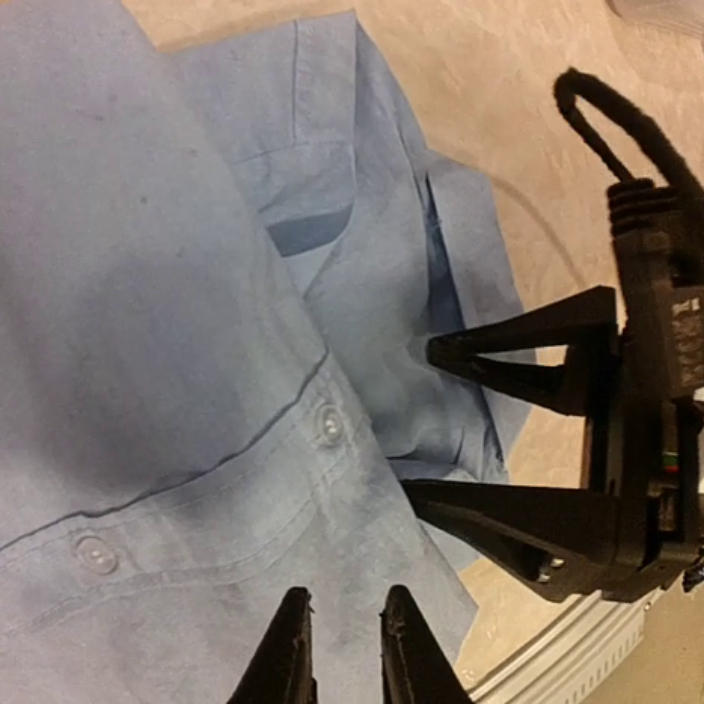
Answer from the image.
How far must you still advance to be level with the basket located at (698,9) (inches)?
Something like 10 inches.
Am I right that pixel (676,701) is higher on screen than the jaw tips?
No.
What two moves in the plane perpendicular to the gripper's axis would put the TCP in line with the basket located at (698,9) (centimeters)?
Move 24 centimeters right and 18 centimeters up.
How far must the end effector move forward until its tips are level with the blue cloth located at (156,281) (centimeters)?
Approximately 7 centimeters.
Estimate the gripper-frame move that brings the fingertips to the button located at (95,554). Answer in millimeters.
It's 72 millimeters left, 27 millimeters down and 32 millimeters forward in the gripper's frame.
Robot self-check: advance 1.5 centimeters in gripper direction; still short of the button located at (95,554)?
yes
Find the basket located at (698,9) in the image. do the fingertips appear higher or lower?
The fingertips are lower in the image.
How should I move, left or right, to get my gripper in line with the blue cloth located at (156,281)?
The answer is left.
